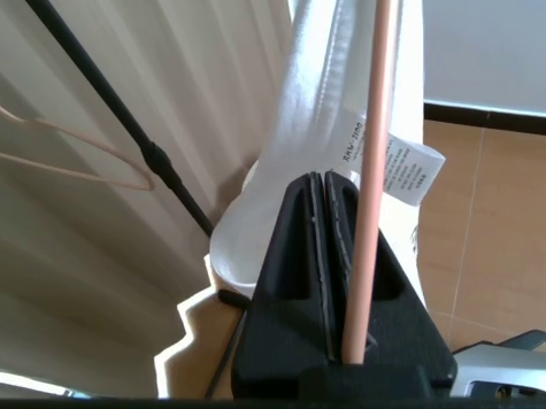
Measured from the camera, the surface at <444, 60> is 1.44 meters away.
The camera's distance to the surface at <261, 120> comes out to 1.52 meters.
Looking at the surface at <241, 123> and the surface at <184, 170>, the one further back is the surface at <241, 123>.
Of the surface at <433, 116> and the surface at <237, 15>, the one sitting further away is the surface at <433, 116>.
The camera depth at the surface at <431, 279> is 1.23 meters.
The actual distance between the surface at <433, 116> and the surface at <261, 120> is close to 0.78 meters.
